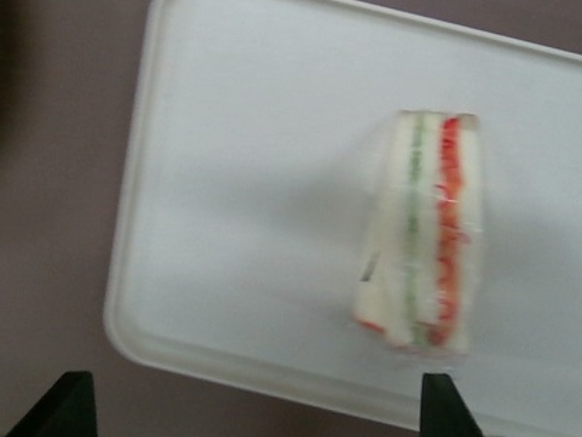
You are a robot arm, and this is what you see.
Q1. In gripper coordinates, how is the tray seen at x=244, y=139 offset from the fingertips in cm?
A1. left: 2.4, up: 6.0, forward: 20.4

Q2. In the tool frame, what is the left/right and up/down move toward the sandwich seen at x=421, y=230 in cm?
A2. right: 7.7, up: 1.4

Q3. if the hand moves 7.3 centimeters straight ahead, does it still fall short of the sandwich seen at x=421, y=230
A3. Yes

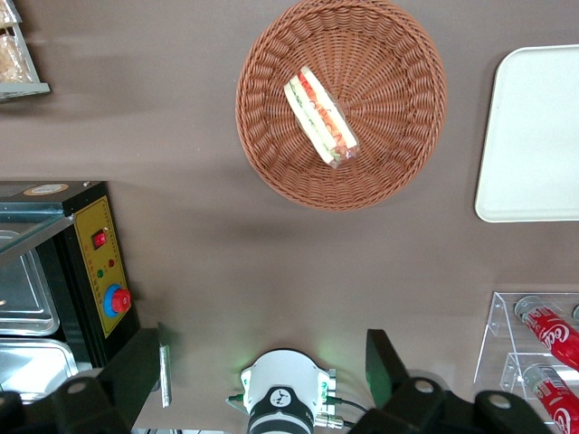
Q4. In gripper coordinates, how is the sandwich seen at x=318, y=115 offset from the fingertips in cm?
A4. right: 4.9, up: 14.1, forward: 32.6

